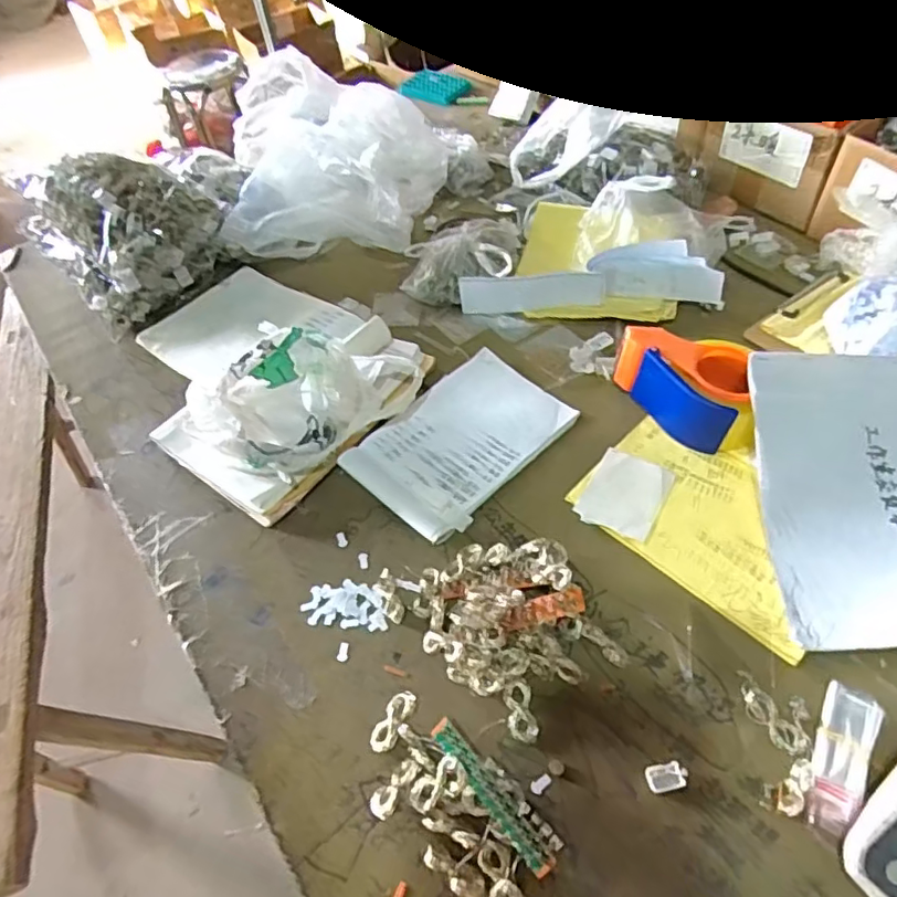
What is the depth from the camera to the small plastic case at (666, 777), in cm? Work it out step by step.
Edge pixels: (646, 782), (688, 773)
True span across the view: about 3.5 cm
Apparent span = sqrt((688 - 646)^2 + (782 - 773)^2) = 43 px
Focal length: about 640 px
Depth = focal length * true span / apparent span = 640 * 3.5 / 43 = 52.1 cm
